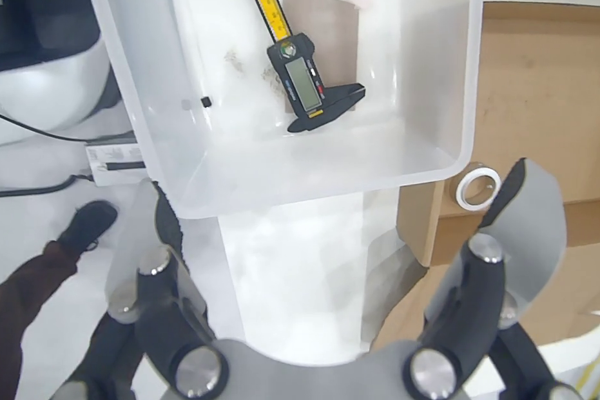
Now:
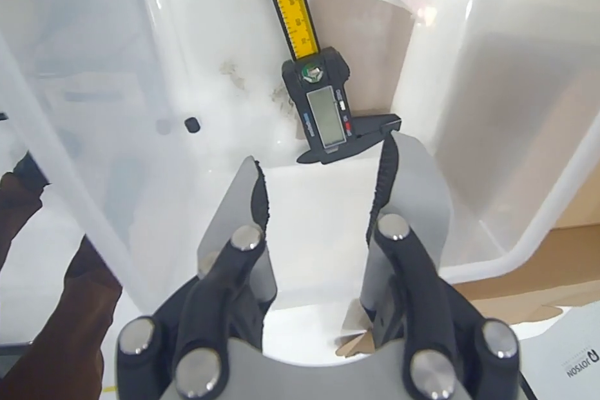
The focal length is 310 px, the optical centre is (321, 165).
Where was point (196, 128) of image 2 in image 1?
[209, 103]
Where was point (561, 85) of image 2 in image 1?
[449, 12]
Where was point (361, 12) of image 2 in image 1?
[318, 8]
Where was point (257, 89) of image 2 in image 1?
[252, 70]
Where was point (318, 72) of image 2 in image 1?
[292, 50]
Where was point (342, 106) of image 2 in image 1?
[313, 72]
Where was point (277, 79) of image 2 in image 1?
[265, 60]
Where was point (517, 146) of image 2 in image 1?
[441, 71]
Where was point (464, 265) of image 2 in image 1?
[421, 172]
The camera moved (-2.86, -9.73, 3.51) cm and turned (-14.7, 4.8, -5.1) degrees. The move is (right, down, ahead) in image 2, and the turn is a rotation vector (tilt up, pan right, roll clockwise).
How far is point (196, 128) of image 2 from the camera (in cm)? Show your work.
Match in image 1: (209, 103)
Lens distortion: small
Corrected for the turn = (209, 103) rotated by (14.7, -4.8, 5.1) degrees = (176, -3)
Parallax in y = -3 − 128 = -131 px
Pixels from centre = -3 − 165 = -168 px
Depth = (focal length × move down − pixels from centre × move ahead) / parallax = (310 × (-9.73) − (-168) × 3.51) / (-131) = (-3016.3 − (-589.68)) / (-131) = -2426.62 / (-131) = 18.5 cm
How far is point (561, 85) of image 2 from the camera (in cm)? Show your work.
Match in image 1: (449, 12)
Lens distortion: too large to triangulate
Depth by eye ≈ 12.7 cm
